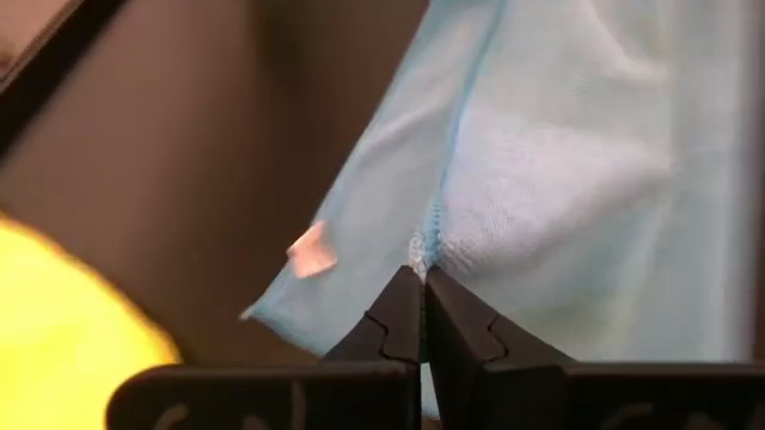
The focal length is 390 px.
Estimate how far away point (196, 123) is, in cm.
28.2
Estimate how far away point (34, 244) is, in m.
0.247
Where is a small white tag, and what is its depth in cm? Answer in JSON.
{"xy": [312, 256], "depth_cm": 20.9}
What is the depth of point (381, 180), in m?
0.211
